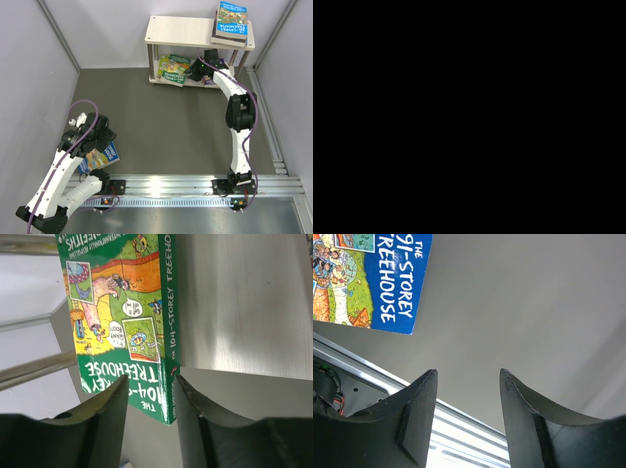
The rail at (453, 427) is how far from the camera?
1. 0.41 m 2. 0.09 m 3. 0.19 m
1.
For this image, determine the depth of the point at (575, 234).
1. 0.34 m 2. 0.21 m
1.
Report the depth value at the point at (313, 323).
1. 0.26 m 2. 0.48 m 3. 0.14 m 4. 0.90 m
1.
